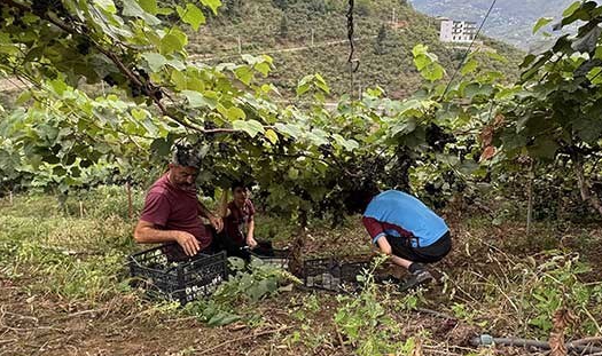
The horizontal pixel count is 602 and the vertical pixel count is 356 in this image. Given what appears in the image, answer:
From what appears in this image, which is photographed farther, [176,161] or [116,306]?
[176,161]

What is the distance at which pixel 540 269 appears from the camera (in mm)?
2370

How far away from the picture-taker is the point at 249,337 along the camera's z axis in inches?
95.7

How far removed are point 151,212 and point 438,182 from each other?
3.12m

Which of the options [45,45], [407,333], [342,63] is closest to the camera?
[45,45]

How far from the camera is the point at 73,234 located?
5.85 meters

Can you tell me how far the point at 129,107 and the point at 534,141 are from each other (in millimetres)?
3043

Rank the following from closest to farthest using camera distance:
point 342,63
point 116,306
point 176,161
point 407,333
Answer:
1. point 407,333
2. point 116,306
3. point 176,161
4. point 342,63

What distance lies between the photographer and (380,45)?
33.4 metres

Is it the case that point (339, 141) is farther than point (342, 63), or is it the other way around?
point (342, 63)

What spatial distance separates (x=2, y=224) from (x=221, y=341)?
6154 mm

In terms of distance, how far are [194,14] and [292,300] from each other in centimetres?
190

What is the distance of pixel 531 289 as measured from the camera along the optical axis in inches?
95.9

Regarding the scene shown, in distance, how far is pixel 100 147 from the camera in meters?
3.68

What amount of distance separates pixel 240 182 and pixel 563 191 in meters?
5.52

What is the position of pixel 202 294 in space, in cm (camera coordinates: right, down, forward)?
(-69, 81, 315)

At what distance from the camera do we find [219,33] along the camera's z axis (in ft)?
134

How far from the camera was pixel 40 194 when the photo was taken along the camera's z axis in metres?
11.5

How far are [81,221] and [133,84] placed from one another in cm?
608

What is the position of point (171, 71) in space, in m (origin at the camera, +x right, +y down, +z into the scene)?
(-0.64, -0.53, 2.19)

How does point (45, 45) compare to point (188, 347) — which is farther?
point (188, 347)

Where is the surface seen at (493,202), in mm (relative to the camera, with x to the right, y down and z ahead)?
(3339, 412, 7770)

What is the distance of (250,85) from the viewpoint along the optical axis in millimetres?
2839
